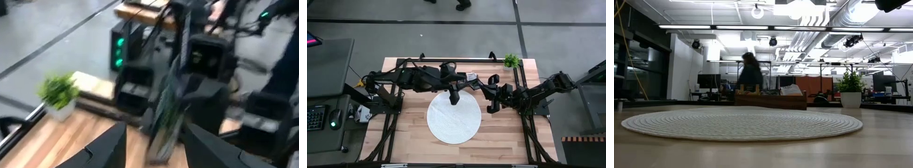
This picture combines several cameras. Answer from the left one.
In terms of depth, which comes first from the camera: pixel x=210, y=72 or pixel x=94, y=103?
Pixel x=210, y=72

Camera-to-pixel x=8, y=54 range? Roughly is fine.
2.44 meters

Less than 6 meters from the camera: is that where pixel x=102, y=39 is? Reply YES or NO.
YES

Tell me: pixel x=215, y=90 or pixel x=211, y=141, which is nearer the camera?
Pixel x=211, y=141

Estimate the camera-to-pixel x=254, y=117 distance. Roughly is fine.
0.23 meters

